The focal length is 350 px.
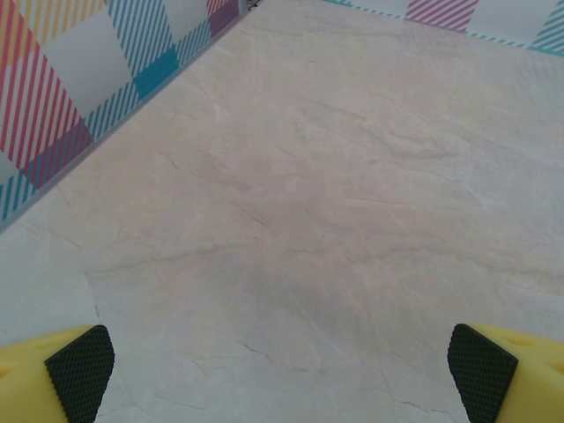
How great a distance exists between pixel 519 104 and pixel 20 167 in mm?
540

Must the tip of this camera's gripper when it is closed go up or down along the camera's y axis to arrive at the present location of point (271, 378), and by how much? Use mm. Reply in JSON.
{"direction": "down", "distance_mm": 75}

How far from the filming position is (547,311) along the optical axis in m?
0.252

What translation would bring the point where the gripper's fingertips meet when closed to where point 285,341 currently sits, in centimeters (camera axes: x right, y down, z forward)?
(0.6, 5.5, 15.0)

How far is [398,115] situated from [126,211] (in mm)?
294

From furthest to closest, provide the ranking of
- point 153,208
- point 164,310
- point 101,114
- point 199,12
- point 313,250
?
point 199,12 > point 101,114 > point 153,208 > point 313,250 > point 164,310

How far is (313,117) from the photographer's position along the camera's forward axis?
1.228 feet

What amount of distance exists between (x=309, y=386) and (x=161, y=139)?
0.270 meters

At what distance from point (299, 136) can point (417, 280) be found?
0.182 meters

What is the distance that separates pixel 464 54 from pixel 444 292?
34.0 cm

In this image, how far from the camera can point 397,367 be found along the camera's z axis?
0.232m

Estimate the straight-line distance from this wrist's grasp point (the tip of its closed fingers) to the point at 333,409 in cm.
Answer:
15.8

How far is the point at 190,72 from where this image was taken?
422 mm

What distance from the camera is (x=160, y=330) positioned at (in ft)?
0.812

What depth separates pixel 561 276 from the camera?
0.878 ft

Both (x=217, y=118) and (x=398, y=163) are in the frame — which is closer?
(x=398, y=163)

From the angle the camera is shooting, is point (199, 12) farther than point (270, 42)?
Yes

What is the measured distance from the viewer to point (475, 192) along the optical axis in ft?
1.034

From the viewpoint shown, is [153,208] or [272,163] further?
[272,163]

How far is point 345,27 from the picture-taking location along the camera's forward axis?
1.575 ft

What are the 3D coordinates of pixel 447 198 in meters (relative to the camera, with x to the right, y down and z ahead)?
(0.154, -0.013, 0.312)

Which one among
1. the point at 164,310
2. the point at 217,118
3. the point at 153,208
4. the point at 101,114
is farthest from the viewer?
the point at 101,114

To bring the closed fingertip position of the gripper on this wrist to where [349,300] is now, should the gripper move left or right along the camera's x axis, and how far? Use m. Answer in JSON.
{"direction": "right", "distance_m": 0.054}

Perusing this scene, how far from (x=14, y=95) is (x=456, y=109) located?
1.468ft

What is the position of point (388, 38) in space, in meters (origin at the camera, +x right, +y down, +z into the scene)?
(0.150, -0.236, 0.464)

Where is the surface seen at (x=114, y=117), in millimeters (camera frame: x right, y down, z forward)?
(-206, -120, 434)

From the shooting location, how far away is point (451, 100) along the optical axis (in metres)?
0.390
